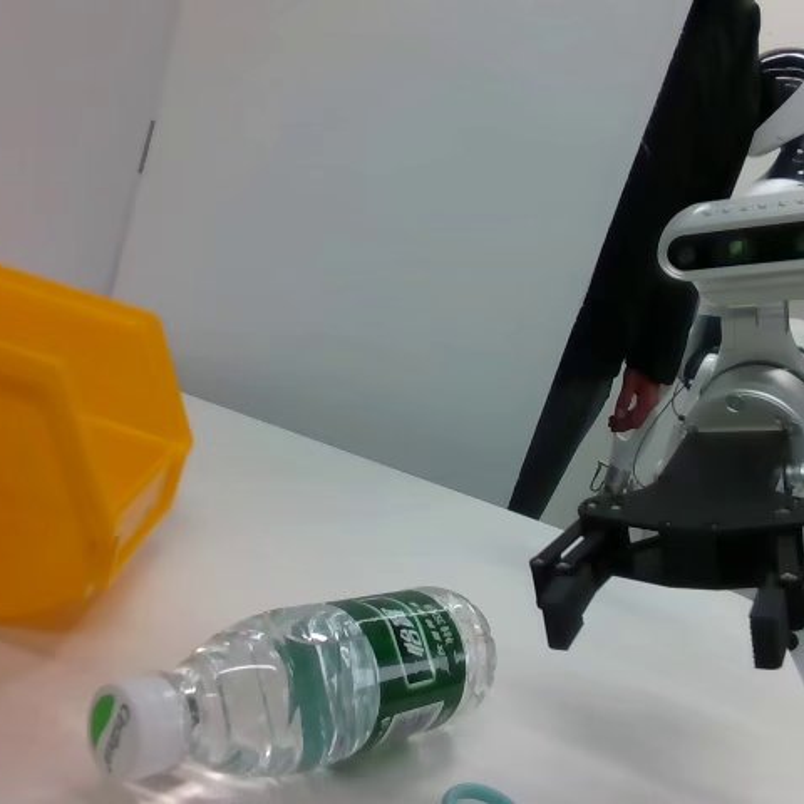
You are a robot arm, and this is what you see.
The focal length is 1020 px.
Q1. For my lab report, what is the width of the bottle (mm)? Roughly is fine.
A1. I'd put it at 58 mm.

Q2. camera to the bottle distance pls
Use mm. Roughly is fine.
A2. Looks like 364 mm.

